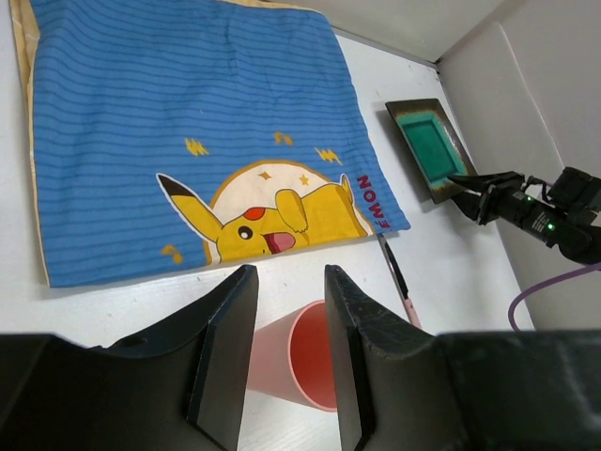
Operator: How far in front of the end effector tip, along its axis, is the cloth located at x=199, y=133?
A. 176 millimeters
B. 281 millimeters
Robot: B.
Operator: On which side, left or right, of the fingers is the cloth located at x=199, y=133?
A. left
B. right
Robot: A.
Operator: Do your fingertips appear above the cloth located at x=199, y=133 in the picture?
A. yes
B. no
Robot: B.
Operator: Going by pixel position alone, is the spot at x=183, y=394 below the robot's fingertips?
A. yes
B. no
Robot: A.
